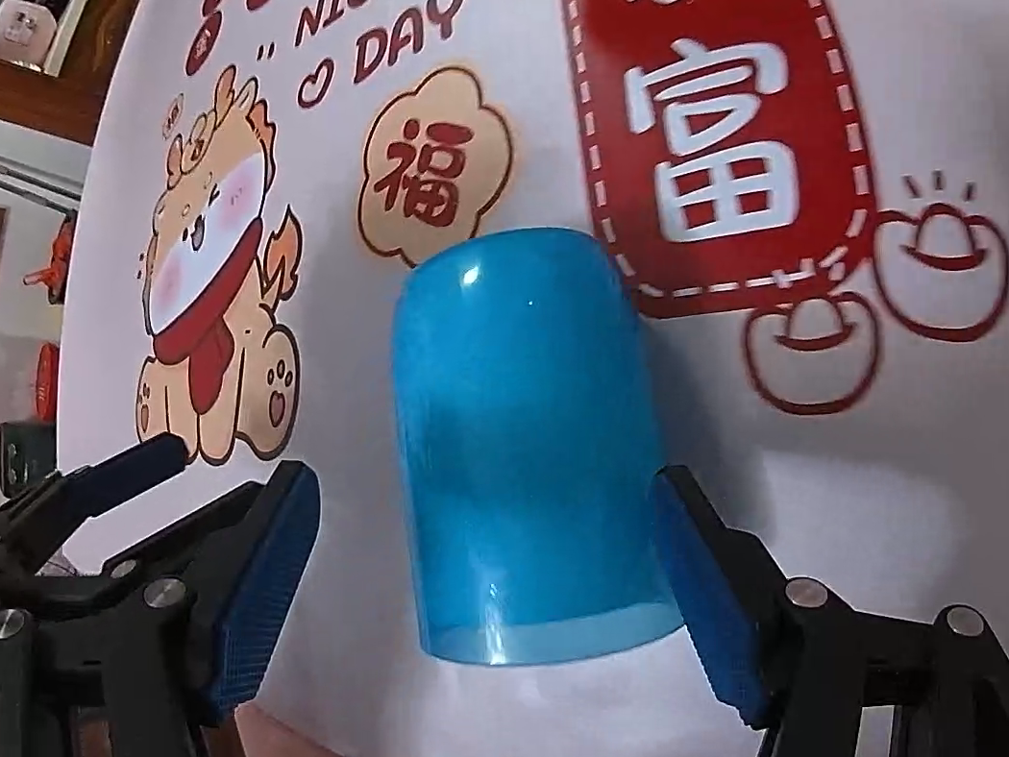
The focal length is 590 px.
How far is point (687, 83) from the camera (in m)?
0.172
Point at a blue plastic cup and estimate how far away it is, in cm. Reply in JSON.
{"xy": [527, 438], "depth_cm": 12.3}
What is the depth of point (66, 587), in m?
0.111
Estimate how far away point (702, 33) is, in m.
0.170
